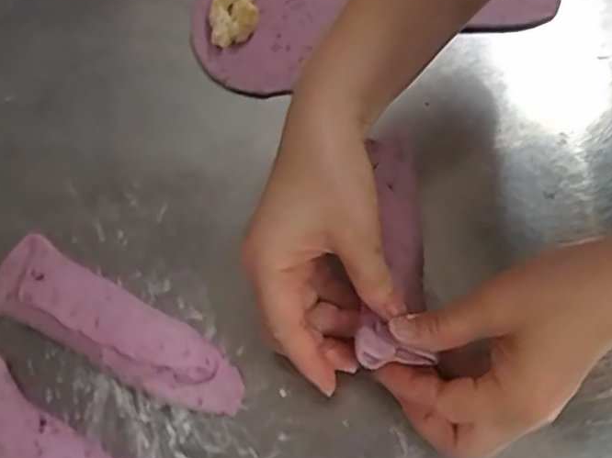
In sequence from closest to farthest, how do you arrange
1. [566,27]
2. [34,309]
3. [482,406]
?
[482,406] < [34,309] < [566,27]

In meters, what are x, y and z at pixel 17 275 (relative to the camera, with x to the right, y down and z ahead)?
(-0.161, 0.024, 0.391)

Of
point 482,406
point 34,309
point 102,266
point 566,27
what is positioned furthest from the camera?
point 566,27

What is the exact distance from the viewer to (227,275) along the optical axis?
400 millimetres

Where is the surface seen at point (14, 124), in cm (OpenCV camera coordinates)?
(-19.6, -7.3, 45.5)

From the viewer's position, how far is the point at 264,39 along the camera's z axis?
0.47 meters

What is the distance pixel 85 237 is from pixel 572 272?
28.7cm

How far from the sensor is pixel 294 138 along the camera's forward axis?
12.74 inches

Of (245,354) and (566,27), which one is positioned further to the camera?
(566,27)

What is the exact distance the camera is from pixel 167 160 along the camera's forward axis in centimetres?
43.6

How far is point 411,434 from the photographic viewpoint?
36.1 cm

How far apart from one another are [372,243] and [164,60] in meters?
0.24

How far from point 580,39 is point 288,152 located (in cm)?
27.4

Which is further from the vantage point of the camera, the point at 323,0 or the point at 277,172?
the point at 323,0

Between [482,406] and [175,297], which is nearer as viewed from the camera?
[482,406]

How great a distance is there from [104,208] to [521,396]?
27.7cm

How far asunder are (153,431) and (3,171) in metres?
0.20

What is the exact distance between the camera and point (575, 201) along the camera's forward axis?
0.41 metres

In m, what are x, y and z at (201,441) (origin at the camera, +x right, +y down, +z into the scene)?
(-0.053, 0.110, 0.365)

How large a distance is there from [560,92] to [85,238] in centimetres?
33.5

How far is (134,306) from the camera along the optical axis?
1.230 ft

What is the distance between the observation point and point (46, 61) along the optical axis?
474 millimetres

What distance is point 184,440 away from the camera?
1.201 ft
